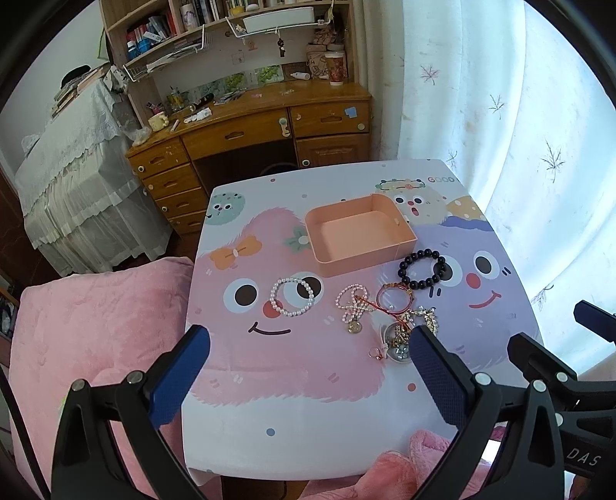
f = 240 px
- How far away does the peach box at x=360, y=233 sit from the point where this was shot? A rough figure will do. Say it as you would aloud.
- eighteen inches
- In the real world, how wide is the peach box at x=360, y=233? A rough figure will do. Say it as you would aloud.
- seven inches
